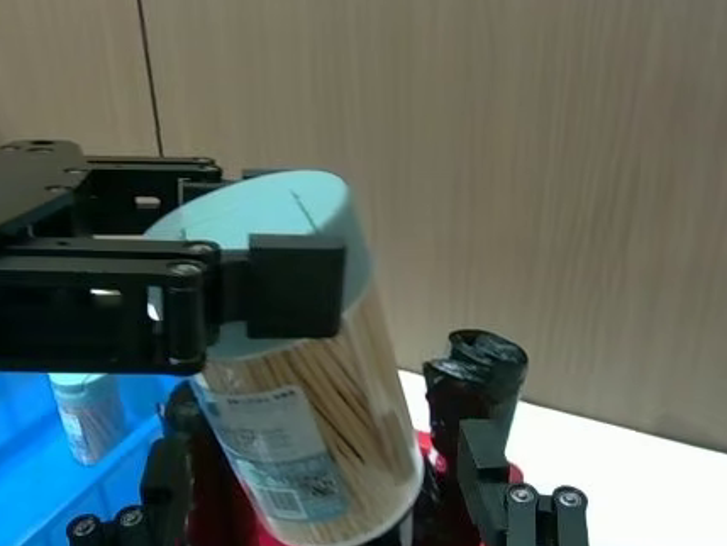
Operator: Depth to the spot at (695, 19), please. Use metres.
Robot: ~0.432 metres
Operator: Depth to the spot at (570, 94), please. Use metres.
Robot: ~0.484 metres
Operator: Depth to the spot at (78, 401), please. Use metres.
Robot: ~0.493 metres
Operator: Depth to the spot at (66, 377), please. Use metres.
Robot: ~0.493 metres
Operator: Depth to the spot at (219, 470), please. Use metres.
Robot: ~0.347 metres
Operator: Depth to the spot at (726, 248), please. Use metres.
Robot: ~0.485 metres
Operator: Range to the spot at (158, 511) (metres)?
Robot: ~0.126 metres
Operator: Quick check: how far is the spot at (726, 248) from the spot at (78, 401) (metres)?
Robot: ~0.482 metres
